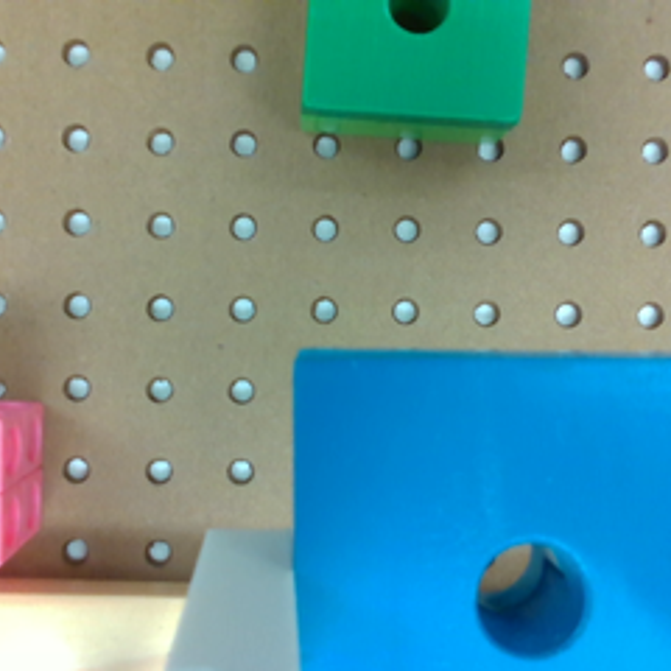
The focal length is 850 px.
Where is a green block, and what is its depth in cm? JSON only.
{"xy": [395, 68], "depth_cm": 23.3}
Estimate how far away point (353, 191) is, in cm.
26.4
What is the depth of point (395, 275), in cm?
26.5
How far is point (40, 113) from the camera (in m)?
0.261
